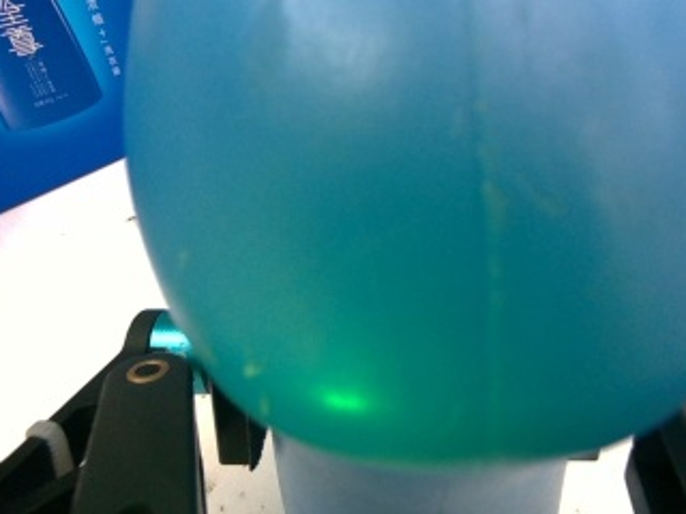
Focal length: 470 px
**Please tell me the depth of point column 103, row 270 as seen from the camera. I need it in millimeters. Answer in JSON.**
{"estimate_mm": 263}

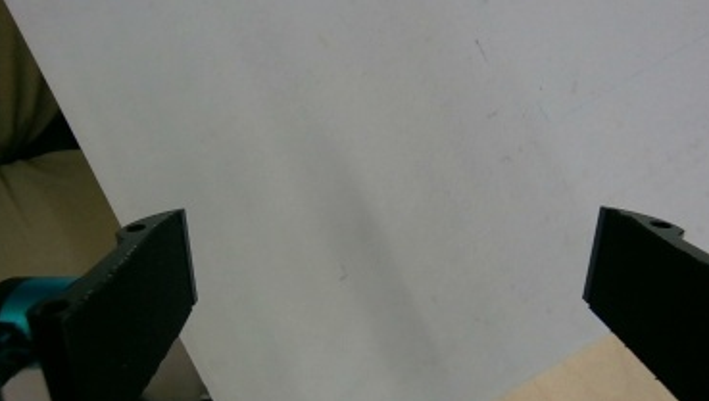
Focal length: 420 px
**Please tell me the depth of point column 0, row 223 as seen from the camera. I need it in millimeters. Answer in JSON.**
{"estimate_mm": 351}

